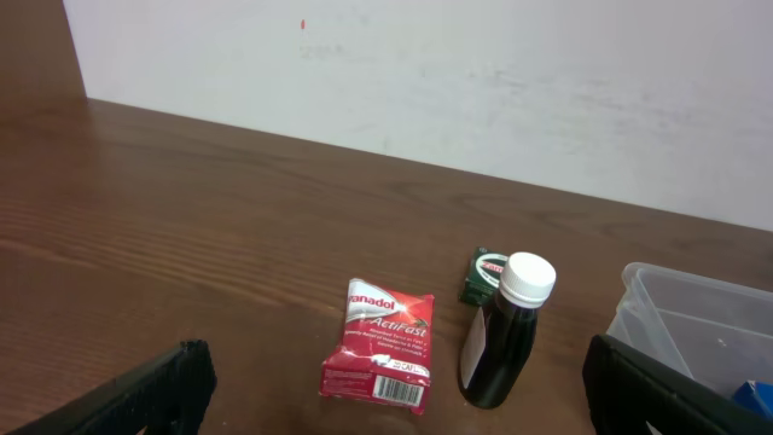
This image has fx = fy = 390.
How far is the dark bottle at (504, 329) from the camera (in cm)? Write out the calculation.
Real size ≈ 4.0 cm
Edge pixels: (474, 318), (533, 341)
Size in the image = √((533 - 474)² + (341 - 318)²) = 63 px
Distance = focal length · real size / size in the image = 390 · 4.0 / 63 = 24.8 cm
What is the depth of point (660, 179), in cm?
58.5
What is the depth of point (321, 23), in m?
0.54
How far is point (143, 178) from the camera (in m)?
0.46
